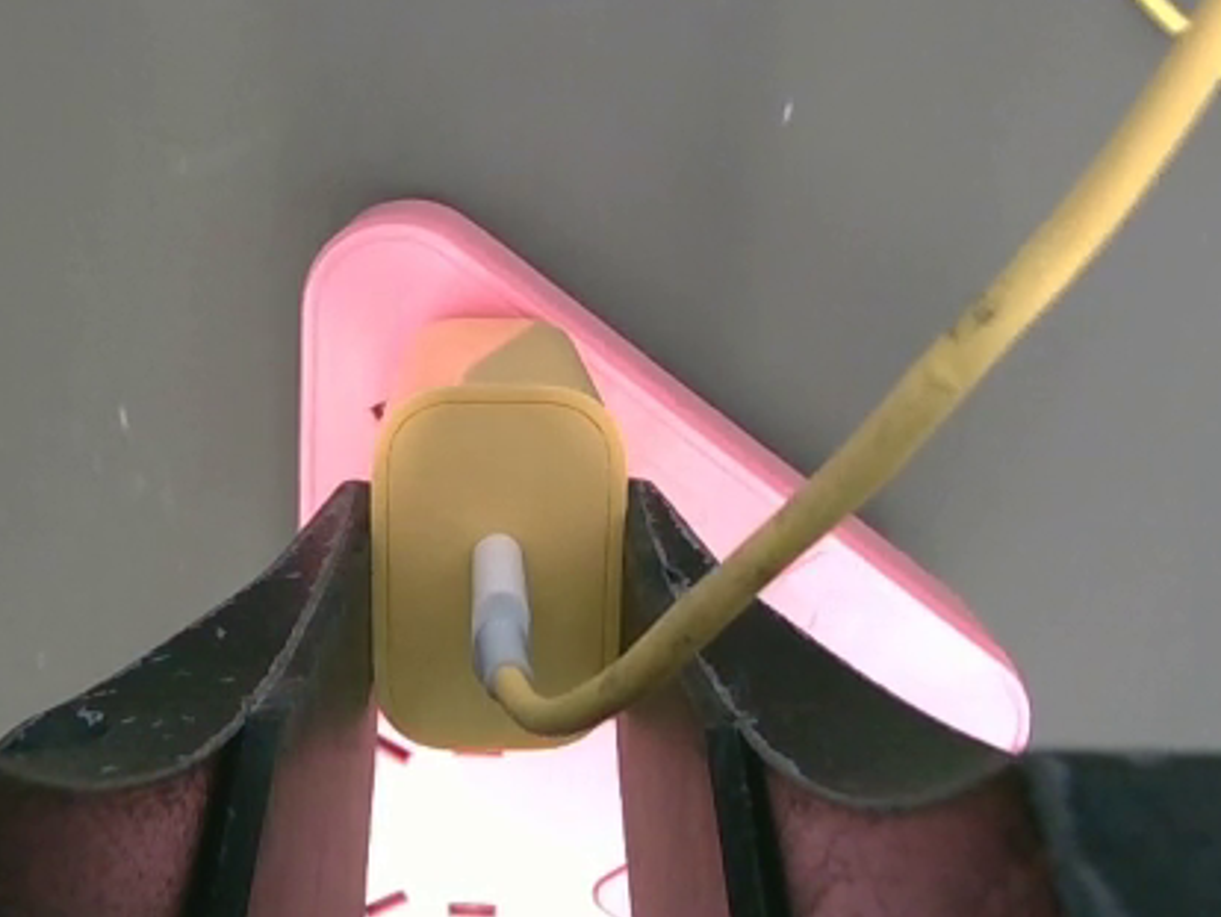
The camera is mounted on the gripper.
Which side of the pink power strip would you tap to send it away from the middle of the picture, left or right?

Right.

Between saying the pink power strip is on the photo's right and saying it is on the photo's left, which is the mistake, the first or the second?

The first.

